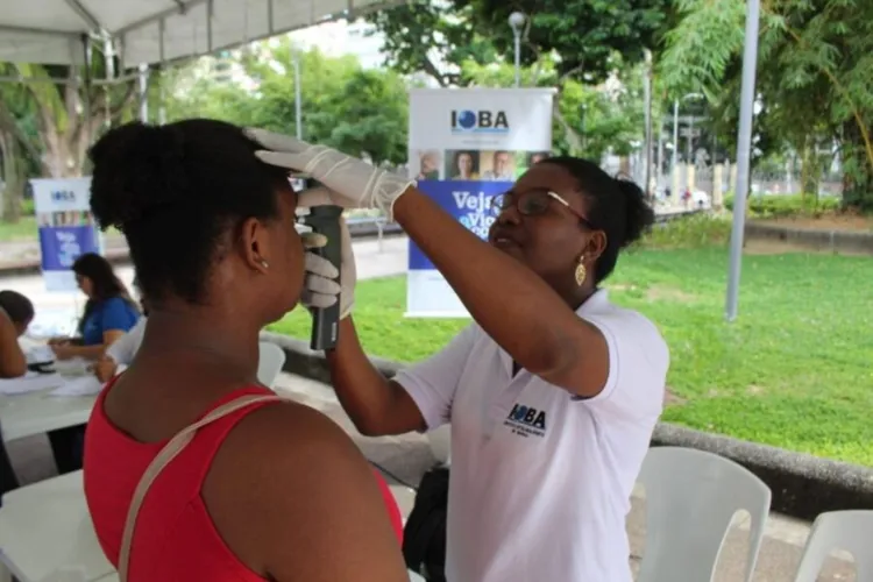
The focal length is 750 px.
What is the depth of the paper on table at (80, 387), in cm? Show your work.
Opposite edges: (51, 392), (102, 386)
True span: about 21.3 cm
Span in pixels = sqrt((102 - 51)^2 + (392 - 386)^2) = 51 px
Distance = focal length * true span / span in pixels = 750 * 21.3 / 51 = 313.2 cm
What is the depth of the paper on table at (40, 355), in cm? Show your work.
Opposite edges: (25, 357), (53, 353)
True span: about 13.7 cm
Span in pixels = sqrt((53 - 25)^2 + (357 - 353)^2) = 28 px
Distance = focal length * true span / span in pixels = 750 * 13.7 / 28 = 367.0 cm
